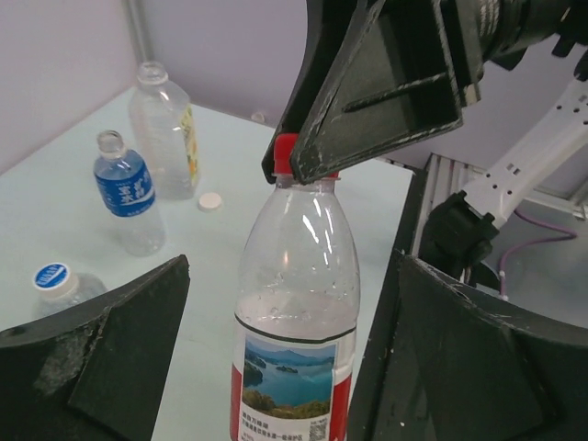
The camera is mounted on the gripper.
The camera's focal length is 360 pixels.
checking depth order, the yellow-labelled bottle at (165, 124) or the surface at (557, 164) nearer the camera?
The surface at (557, 164)
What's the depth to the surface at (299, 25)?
Approx. 27.7 inches
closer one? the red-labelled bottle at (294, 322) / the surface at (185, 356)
The red-labelled bottle at (294, 322)
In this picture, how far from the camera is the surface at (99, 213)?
Approx. 23.9 inches
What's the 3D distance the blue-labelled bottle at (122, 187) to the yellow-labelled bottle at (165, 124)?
Approx. 5.1 inches
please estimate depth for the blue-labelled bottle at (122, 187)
Approx. 17.7 inches
